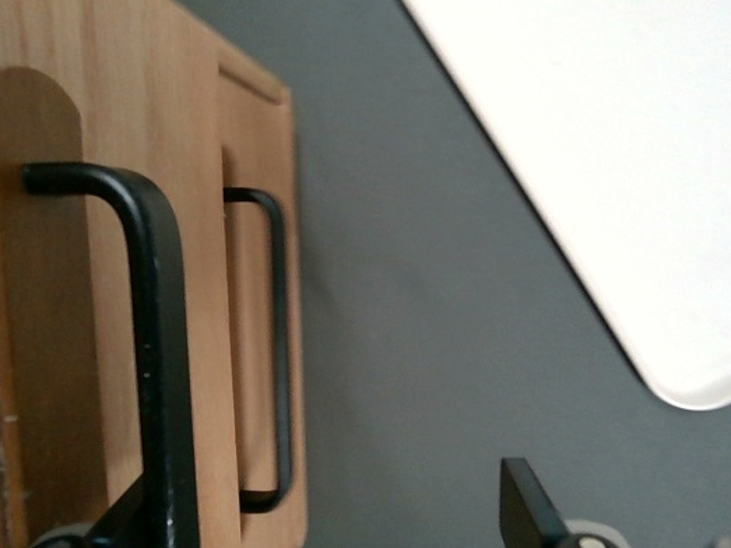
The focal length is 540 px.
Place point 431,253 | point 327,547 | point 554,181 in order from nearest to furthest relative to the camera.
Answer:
point 554,181, point 431,253, point 327,547

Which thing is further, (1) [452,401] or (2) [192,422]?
(1) [452,401]

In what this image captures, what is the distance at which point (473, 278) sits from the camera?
1.249 ft

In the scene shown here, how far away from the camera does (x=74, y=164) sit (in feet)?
0.434

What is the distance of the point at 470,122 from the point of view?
37.0cm

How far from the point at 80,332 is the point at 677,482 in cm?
39.2

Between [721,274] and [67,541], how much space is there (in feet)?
1.265

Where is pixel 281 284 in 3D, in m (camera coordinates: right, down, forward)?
(-0.043, 0.005, 0.279)

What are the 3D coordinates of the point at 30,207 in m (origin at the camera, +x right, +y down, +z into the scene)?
(-0.085, -0.017, 0.136)

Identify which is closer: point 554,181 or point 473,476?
point 554,181

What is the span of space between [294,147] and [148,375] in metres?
0.295

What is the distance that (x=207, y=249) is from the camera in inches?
8.82

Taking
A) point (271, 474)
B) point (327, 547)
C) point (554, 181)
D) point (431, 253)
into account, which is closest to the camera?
point (271, 474)

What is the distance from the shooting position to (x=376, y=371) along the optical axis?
15.83 inches

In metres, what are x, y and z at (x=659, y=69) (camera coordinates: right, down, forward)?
(0.188, -0.131, 0.343)

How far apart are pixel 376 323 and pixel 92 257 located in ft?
0.846

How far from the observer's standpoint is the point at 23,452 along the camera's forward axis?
0.128 meters

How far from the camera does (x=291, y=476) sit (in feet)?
0.918

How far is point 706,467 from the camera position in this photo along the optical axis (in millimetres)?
364

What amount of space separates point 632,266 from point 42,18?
346mm

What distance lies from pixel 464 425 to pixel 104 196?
324 millimetres

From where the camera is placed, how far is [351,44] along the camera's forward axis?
379 millimetres

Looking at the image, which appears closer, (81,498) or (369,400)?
(81,498)
